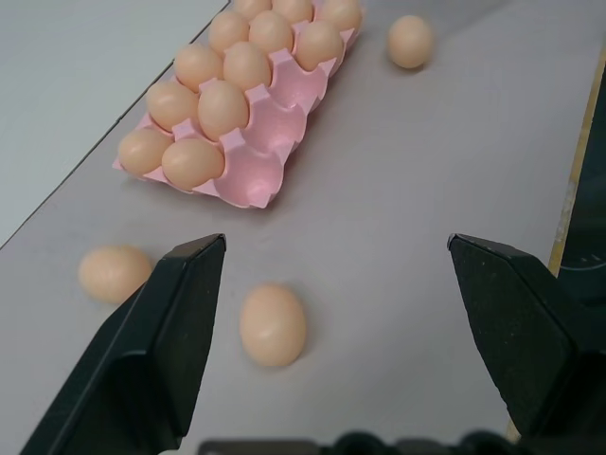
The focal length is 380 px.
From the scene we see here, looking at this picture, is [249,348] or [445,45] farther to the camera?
[445,45]

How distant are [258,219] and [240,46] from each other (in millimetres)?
143

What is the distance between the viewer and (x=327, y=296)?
231 millimetres

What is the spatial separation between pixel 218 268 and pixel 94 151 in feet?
0.992

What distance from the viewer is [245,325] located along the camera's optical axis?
0.661 feet

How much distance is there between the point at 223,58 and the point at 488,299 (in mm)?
314

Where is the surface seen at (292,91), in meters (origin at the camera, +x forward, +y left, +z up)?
(0.307, 0.009, 0.114)

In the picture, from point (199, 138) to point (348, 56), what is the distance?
6.46 inches

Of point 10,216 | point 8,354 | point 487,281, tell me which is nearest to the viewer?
point 487,281

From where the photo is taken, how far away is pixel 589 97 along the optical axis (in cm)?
27.8

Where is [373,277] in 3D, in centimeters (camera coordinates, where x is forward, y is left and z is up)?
(23.2, -4.4, -3.0)

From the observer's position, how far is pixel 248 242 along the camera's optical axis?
26.3cm

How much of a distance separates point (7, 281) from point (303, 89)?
27.5 cm

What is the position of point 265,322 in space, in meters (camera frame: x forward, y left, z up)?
(0.199, 0.020, -0.050)

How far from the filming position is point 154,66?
381 millimetres

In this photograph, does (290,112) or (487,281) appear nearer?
(487,281)

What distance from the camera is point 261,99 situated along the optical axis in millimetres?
284

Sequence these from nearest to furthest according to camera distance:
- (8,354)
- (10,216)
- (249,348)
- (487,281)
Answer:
(487,281)
(249,348)
(8,354)
(10,216)

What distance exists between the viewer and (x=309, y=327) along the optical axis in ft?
0.733

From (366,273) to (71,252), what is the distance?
224 millimetres

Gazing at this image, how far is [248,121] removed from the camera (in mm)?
287

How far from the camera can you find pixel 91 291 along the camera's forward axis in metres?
0.240

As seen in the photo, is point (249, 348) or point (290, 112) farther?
point (290, 112)
